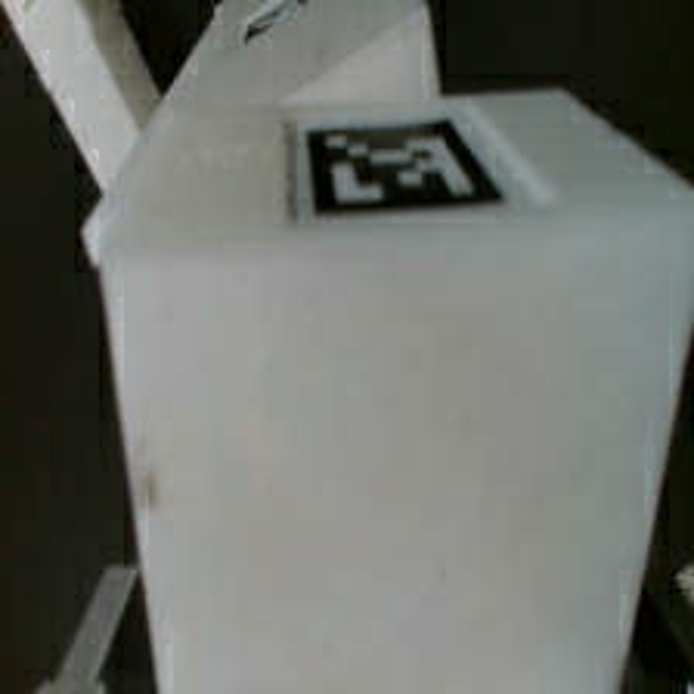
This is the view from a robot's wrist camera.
camera range to the point at [17, 336]: 8.4 inches
closer to camera (the point at [17, 140] vs the point at [66, 447]): The point at [17, 140]
depth of the point at [17, 243]: 8.1 inches
d(the point at [17, 243], the point at [13, 453]): 2.3 inches
depth at the point at [48, 227]: 8.0 inches
est. distance the point at [17, 140] to the point at [17, 336]: 1.9 inches
true distance the point at [48, 227] to the point at [66, 447]: 2.4 inches
